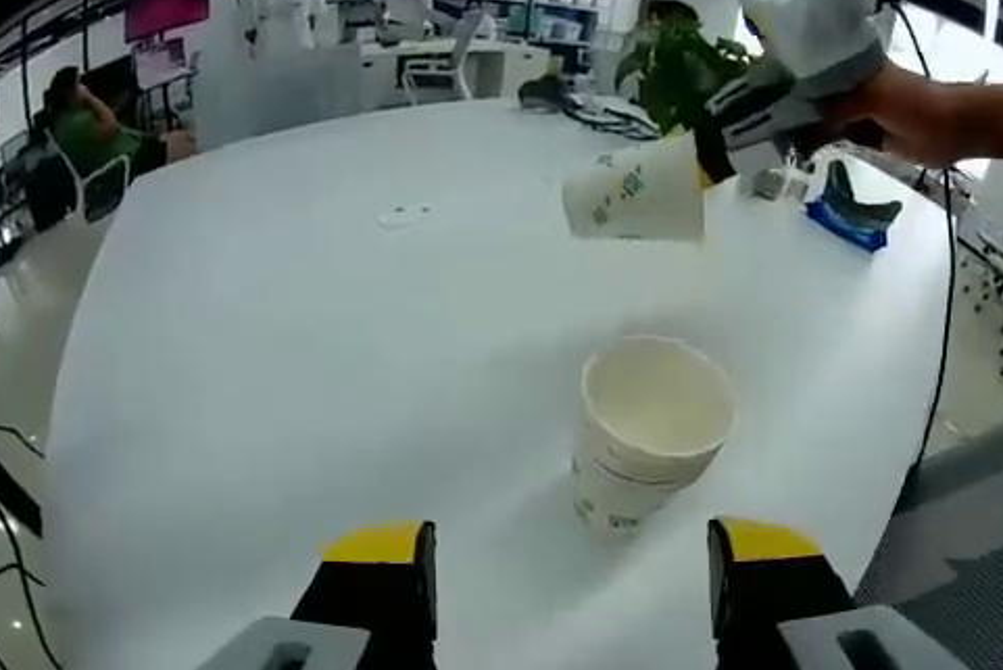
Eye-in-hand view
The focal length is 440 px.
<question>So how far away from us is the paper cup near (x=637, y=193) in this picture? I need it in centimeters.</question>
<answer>Maybe 25.0 cm.</answer>
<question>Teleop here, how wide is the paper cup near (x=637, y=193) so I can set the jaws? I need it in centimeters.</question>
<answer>Somewhere near 5.6 cm.</answer>
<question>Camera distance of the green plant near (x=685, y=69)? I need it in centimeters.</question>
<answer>Around 67.5 cm.</answer>
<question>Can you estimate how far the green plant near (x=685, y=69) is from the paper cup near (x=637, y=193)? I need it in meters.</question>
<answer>Around 0.584 m.</answer>
